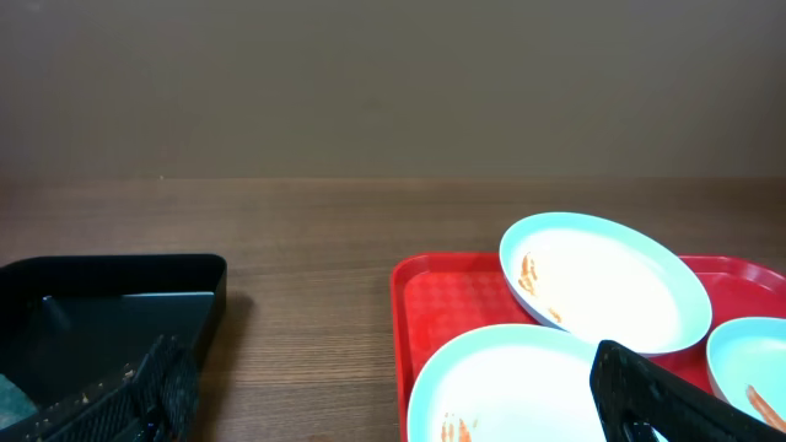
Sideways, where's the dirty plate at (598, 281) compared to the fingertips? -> Right by 20.8 centimetres
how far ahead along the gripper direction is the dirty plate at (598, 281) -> Around 26.6 centimetres
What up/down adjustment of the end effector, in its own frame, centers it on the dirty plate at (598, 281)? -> Down by 16.0 centimetres
